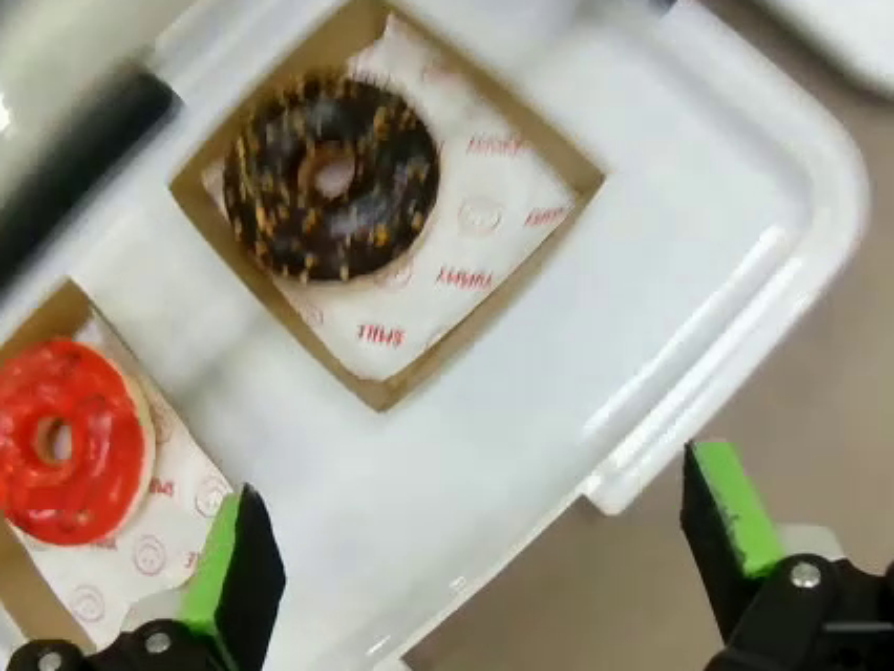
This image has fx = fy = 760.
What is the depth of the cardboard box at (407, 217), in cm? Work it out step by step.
True size ≈ 14.4 cm
Endpoints: (262, 79), (502, 307)
Apparent size = √((502 − 262)² + (307 − 79)²) = 331 px
Distance from the camera = focal length × true size ÷ apparent size = 760 × 14.4 ÷ 331 = 33.1 cm
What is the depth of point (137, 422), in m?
0.30
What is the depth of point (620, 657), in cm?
27.6
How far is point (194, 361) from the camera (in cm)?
32.2
